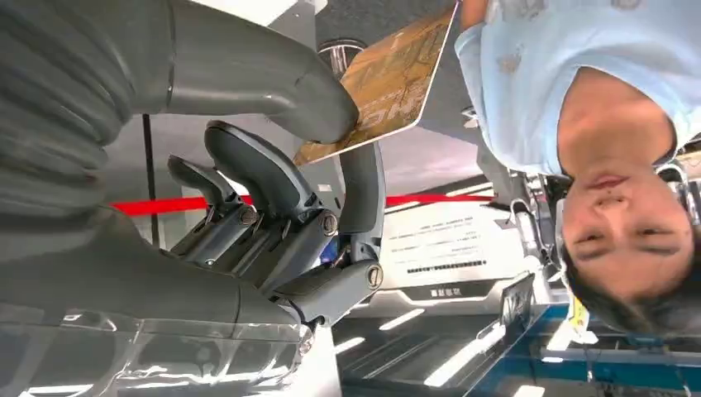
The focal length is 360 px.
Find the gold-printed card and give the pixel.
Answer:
(388, 83)

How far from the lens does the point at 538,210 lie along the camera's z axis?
172.0 cm

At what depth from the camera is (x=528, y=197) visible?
69.29 inches

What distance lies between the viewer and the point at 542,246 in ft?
5.649
